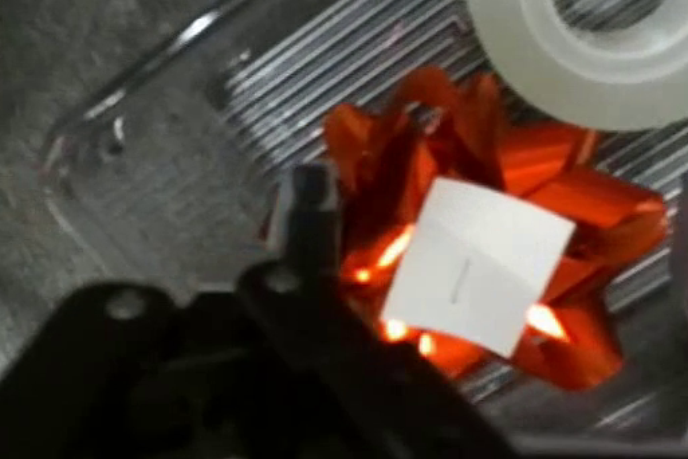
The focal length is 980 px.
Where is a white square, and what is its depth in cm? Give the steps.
Location: (486, 247)
Endpoints: (451, 335), (506, 195)
Apparent size = sqrt((506 - 451)^2 + (335 - 195)^2) = 150 px
Physical size: about 2.7 cm
Distance = focal length * physical size / apparent size = 980 * 2.7 / 150 = 17.6 cm
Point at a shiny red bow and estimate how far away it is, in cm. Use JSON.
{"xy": [439, 133], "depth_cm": 16.7}
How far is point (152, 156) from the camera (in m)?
0.195
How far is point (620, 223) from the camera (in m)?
0.168
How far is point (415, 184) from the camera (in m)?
0.165
